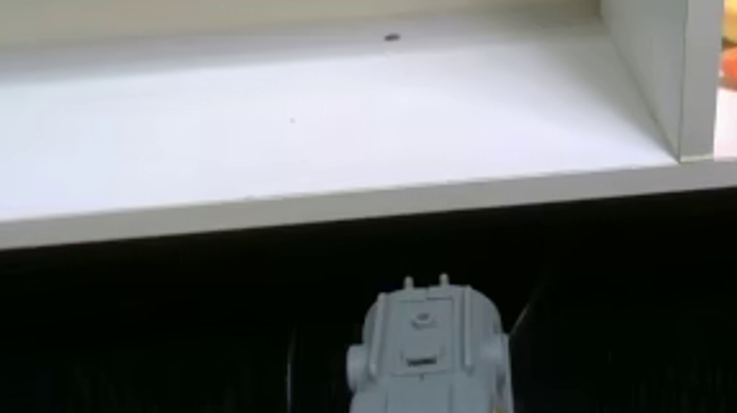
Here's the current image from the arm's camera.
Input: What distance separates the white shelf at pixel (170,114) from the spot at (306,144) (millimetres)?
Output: 78 mm.
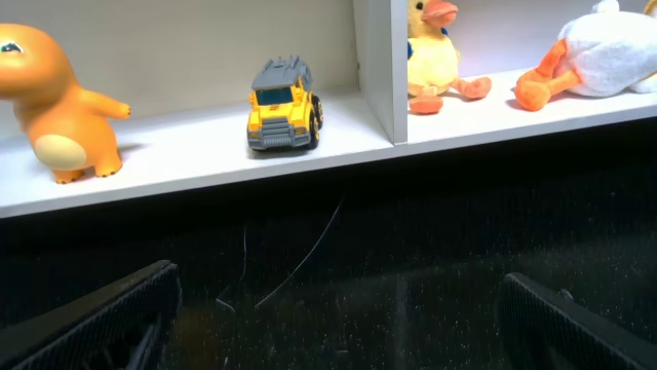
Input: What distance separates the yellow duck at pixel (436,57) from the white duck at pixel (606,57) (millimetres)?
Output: 141 mm.
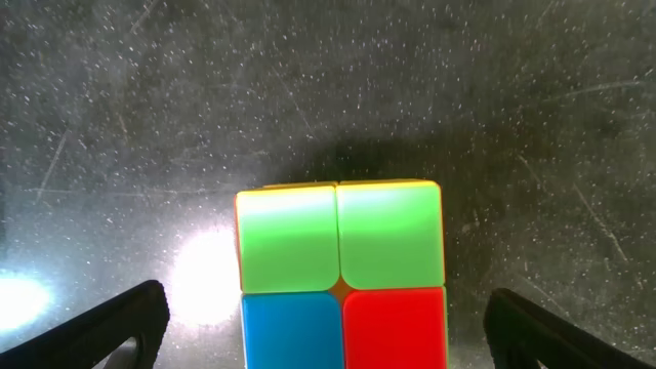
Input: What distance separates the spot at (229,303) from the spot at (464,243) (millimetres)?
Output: 96 mm.
